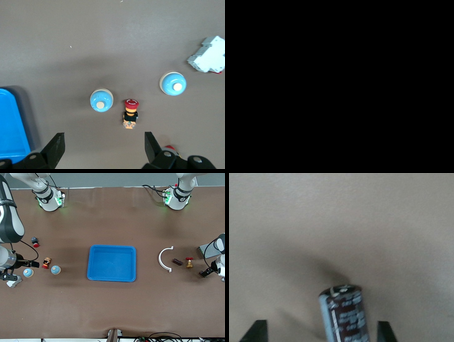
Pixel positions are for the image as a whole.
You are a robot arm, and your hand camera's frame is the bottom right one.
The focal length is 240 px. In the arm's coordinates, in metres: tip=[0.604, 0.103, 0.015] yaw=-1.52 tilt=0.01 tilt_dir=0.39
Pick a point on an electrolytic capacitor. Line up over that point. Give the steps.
Electrolytic capacitor: at (345, 324)
Where the gripper would land: (323, 325)
Error right in the image ≈ 0.016 m
Error up in the image ≈ 0.012 m
Image right, in the arm's axes = (cos(yaw), sin(yaw)) = (cos(-1.52), sin(-1.52)) = (0.051, -0.999)
Image up, in the arm's axes = (-sin(yaw), cos(yaw)) = (0.999, 0.051)
Move = error right * image right + error up * image up = 0.016 * (0.051, -0.999) + 0.012 * (0.999, 0.051) = (0.013, -0.015) m
New position = tip + move = (0.604, 0.103) + (0.013, -0.015) = (0.617, 0.088) m
Length of the move = sqrt(0.013^2 + (-0.015)^2) = 0.01985 m
Lined up to begin with (within 0.02 m)? 0.01985 < 0.02, so yes
